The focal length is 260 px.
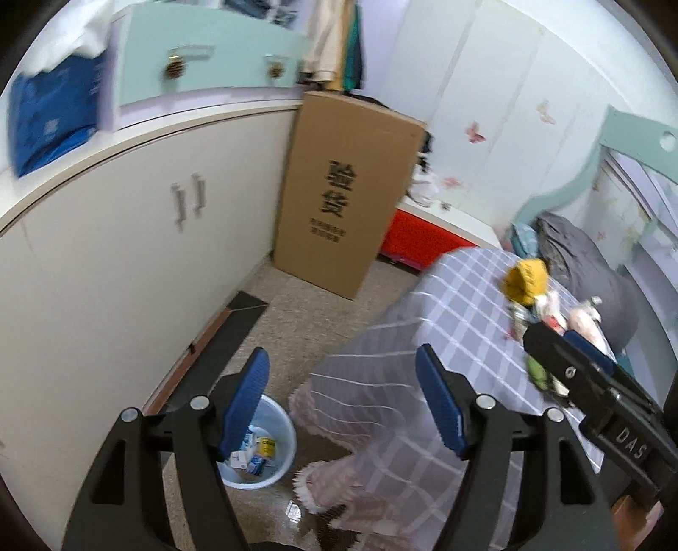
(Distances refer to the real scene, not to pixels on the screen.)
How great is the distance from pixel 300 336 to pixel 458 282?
0.811 metres

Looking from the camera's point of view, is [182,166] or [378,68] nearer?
[182,166]

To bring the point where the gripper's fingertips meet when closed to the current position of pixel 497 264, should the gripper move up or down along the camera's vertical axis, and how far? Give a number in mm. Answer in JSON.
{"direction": "up", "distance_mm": 68}

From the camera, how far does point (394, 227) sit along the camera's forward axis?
4.399 feet

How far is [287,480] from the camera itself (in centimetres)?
62.5

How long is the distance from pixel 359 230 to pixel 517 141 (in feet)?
3.780

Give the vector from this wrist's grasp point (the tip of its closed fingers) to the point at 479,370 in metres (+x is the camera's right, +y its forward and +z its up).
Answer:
(0.137, 0.090, -0.051)

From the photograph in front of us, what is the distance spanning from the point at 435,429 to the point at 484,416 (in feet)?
0.438

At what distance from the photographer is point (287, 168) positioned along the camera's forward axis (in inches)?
36.53

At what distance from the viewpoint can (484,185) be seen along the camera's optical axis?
134.9 cm

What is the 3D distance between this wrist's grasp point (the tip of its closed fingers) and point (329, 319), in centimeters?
100.8

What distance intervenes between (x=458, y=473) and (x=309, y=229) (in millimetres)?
1026

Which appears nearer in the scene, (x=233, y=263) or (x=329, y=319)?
(x=233, y=263)

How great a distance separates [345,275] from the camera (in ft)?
3.849

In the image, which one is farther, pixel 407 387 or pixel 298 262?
pixel 298 262

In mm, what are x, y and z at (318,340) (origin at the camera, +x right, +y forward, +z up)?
(-90, 1040, -231)

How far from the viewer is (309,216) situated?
103.5 cm

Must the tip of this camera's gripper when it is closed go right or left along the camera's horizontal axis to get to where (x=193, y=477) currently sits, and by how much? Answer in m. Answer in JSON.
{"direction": "left", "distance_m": 0.036}

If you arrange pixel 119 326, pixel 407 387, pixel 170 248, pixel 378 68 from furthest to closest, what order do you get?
pixel 378 68, pixel 170 248, pixel 119 326, pixel 407 387

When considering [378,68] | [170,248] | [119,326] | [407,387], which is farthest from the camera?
[378,68]

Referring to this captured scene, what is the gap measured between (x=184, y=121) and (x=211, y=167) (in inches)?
6.69

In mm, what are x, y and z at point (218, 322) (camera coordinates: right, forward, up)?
(-487, 955, -158)

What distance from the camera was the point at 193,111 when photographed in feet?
1.503

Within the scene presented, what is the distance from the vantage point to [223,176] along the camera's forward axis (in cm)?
62.2

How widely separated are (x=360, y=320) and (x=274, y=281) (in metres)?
0.438

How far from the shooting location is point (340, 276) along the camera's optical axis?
1.179m

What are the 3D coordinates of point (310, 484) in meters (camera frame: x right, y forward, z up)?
(-0.050, 0.342, -0.339)
